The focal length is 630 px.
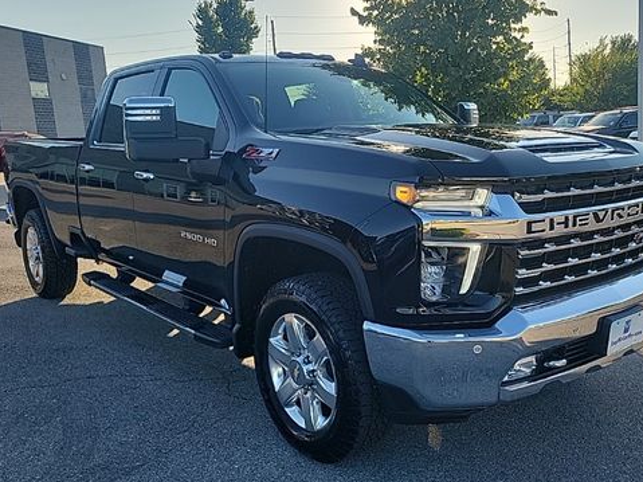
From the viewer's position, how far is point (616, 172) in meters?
2.83

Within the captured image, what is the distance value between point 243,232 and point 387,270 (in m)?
1.04

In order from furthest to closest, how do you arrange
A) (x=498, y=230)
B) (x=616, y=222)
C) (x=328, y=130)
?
1. (x=328, y=130)
2. (x=616, y=222)
3. (x=498, y=230)

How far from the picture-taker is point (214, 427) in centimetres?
344

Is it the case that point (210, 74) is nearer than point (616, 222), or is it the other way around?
point (616, 222)

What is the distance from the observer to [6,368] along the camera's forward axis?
4402 mm

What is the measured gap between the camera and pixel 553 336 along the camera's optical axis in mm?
2485

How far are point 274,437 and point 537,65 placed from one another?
25.6 feet

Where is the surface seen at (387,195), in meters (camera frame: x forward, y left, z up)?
(2.52, -0.27, 0.18)

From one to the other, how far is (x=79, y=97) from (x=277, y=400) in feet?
123

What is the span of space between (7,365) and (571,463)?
3.66 meters

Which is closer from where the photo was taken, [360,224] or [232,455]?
[360,224]

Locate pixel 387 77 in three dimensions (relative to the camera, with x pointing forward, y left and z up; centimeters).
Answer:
(461, -49, 121)

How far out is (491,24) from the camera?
8.55 metres

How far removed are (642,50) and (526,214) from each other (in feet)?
22.9

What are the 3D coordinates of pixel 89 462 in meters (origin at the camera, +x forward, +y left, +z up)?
(3.13, 1.12, -1.07)

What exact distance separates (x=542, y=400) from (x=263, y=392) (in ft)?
5.22

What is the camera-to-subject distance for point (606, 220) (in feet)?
9.19

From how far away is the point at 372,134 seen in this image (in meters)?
3.22

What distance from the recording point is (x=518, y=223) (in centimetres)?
245

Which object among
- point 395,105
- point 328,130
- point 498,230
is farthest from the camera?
point 395,105

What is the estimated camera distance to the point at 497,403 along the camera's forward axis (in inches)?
98.0
